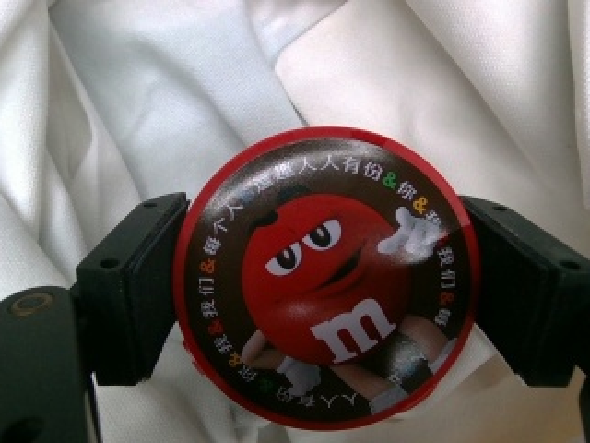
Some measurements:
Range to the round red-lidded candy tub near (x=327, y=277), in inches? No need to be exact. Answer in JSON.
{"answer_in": 3}
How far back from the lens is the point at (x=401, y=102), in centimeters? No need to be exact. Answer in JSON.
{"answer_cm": 16}
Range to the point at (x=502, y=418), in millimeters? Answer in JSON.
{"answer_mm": 157}
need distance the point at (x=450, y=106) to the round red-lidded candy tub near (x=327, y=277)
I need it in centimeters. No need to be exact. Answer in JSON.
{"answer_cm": 12}
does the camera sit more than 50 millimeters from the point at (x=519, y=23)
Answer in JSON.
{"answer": true}
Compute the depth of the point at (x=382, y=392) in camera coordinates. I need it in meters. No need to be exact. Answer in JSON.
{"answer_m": 0.08}
